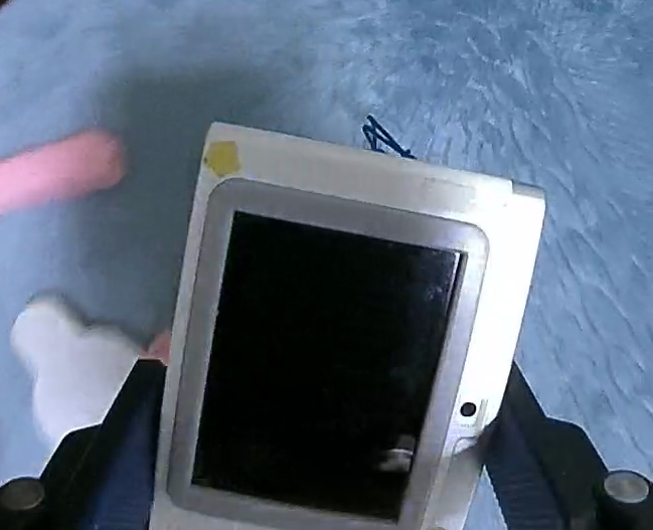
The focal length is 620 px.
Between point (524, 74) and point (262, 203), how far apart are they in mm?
154

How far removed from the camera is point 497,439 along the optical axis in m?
0.096

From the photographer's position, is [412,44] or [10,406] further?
[10,406]

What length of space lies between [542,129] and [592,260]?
0.162 feet

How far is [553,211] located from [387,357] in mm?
132

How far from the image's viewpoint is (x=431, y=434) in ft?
0.317

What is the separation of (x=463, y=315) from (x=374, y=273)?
15 millimetres

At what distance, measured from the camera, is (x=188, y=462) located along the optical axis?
0.098 meters

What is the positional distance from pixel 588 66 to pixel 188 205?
165 mm

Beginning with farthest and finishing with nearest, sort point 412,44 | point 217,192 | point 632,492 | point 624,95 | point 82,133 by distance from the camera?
point 82,133, point 412,44, point 624,95, point 217,192, point 632,492

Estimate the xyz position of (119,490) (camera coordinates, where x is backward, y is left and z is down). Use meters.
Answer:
(-0.083, 0.030, 0.033)

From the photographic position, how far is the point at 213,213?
9.3 cm

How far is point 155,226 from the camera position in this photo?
10.02 inches

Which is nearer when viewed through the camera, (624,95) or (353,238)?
(353,238)

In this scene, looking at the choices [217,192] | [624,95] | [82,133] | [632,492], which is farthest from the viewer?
[82,133]

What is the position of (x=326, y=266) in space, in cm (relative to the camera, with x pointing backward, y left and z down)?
(-9.3, 0.0, 0.0)

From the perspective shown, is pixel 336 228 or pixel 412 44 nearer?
pixel 336 228

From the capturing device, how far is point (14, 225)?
282 millimetres

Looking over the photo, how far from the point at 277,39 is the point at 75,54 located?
11.1 centimetres

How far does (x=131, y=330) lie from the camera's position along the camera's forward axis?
0.255 meters

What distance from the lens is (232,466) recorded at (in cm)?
9.8

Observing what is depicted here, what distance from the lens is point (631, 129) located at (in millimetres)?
196

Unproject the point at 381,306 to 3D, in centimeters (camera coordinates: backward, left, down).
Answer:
(-9.4, -0.8, 0.6)
